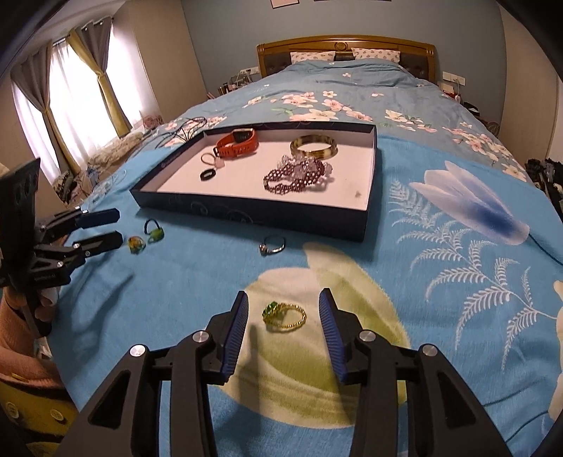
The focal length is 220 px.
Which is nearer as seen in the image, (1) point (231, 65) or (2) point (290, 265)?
(2) point (290, 265)

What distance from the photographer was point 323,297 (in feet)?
0.37

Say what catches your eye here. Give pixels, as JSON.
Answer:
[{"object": "gold ring", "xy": [284, 315]}]

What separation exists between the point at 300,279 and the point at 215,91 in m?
3.11

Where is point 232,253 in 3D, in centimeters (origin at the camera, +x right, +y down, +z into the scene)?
(-4.1, 0.8, 17.3)

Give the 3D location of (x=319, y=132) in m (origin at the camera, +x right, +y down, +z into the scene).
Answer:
(0.052, -0.157, 0.274)

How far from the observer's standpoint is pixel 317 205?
146 millimetres

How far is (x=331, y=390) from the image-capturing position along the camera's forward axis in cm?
9.5

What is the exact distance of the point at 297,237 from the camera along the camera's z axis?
17.2cm

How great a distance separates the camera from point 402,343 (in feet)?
0.34

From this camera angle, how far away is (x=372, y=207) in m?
0.18

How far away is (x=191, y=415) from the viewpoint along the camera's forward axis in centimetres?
4.1

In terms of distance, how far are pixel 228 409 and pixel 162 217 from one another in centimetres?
21.6

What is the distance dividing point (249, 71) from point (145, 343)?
2756 mm

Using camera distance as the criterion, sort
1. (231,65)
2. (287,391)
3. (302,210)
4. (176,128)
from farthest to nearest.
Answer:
(231,65)
(176,128)
(302,210)
(287,391)

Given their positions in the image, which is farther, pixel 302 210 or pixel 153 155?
pixel 153 155

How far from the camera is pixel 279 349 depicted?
11.7 cm

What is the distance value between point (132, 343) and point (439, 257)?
0.25 metres
